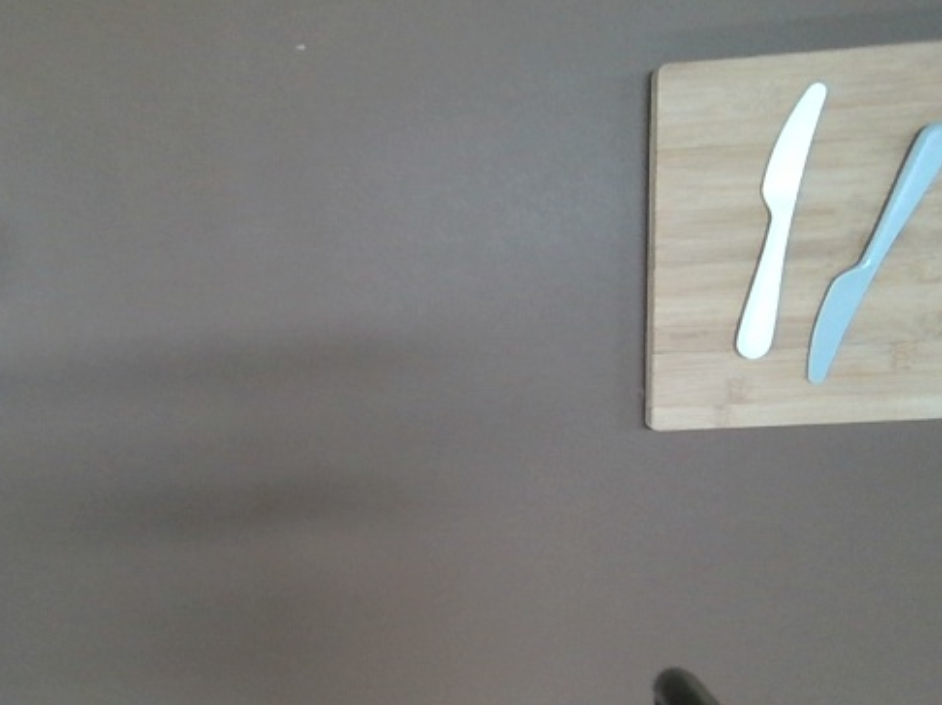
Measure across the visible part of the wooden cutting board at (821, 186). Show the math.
True span ≈ 23.7 cm
Endpoints: (821, 53), (821, 421)
Span in pixels = 421 - 53 = 368 px
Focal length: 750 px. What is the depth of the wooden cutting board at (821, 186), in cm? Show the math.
Depth = focal length × true span / span in pixels = 750 × 23.7 / 368 = 48.3 cm
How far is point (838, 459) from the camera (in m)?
0.536
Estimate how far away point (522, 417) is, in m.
0.543
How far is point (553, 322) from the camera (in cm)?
52.7
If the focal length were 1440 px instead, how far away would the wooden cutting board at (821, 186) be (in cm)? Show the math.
Depth = focal length × true span / span in pixels = 1440 × 23.7 / 368 = 92.7 cm
